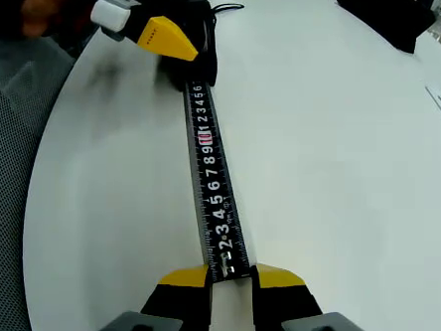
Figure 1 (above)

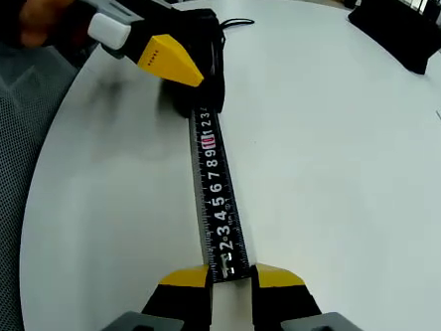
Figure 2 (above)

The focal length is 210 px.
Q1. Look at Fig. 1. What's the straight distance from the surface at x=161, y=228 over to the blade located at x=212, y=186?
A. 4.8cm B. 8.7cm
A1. A

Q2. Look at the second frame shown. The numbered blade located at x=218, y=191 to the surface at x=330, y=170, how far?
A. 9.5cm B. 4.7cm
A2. A

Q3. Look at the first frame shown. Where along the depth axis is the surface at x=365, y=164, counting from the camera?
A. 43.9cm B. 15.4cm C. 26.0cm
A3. B

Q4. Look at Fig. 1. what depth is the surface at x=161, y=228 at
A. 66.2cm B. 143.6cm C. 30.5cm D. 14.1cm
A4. D

